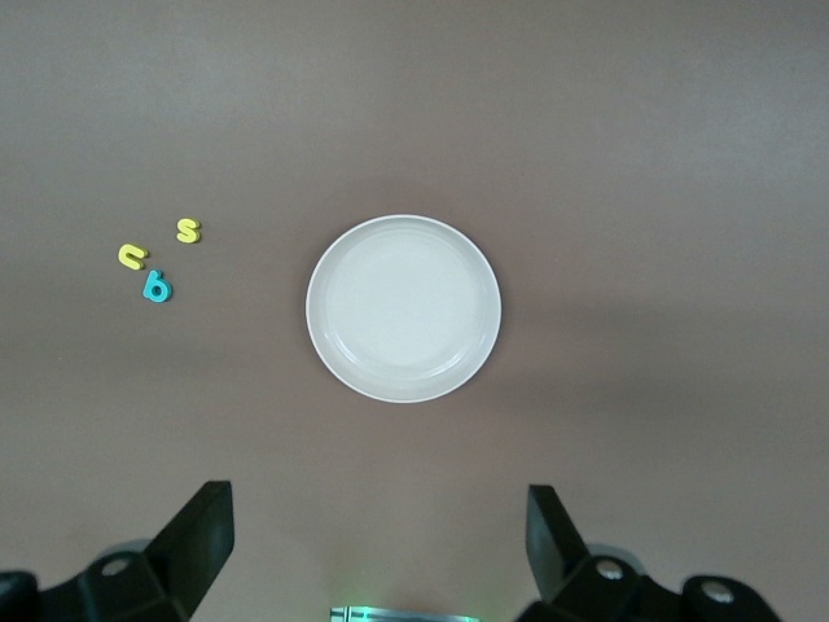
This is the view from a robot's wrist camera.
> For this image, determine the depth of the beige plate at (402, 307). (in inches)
20.9in
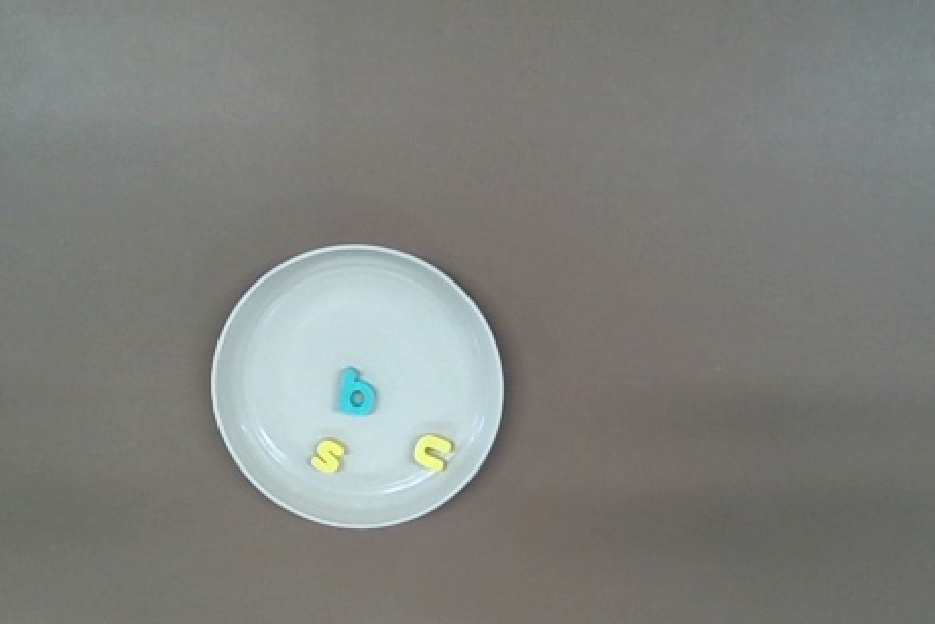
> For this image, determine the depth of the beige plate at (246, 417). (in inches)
21.9in
